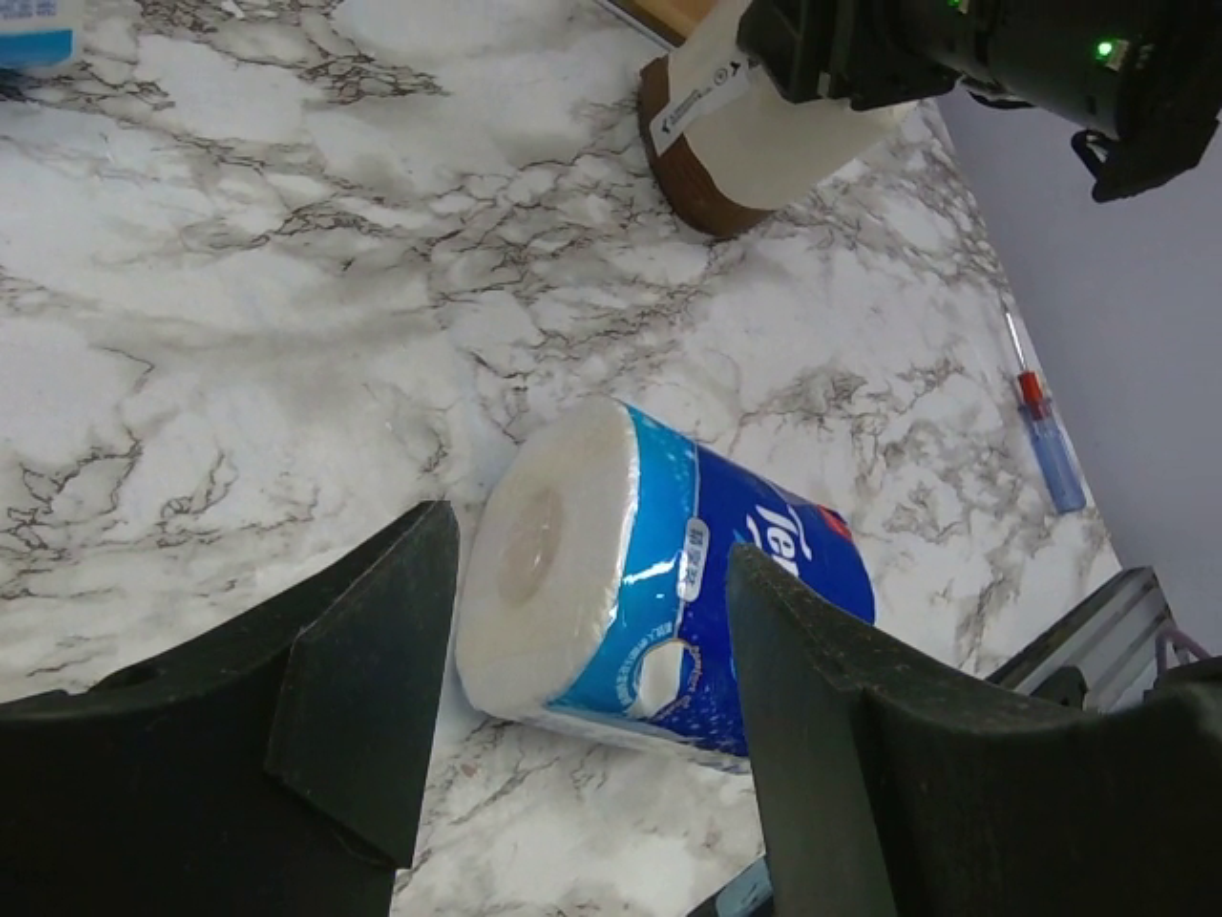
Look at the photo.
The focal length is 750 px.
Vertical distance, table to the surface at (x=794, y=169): 70 mm
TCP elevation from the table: 139 mm
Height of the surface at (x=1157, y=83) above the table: 225 mm
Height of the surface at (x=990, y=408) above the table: 0 mm
